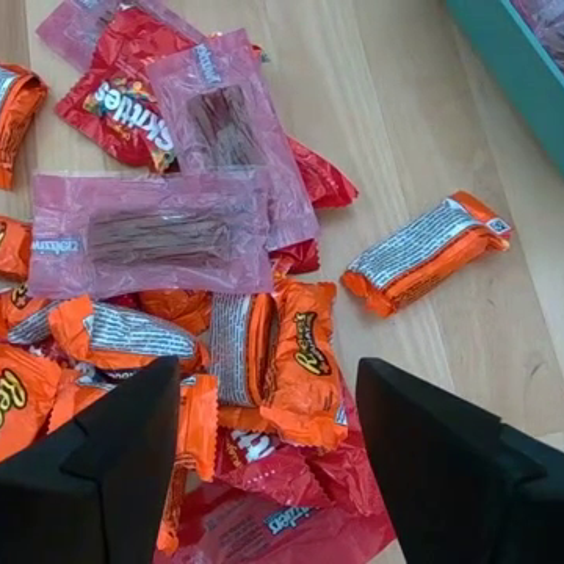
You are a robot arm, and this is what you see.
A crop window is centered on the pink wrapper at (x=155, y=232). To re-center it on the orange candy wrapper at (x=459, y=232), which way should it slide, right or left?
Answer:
right
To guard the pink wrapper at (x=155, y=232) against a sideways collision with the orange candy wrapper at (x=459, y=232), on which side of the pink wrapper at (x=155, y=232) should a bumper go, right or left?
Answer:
right
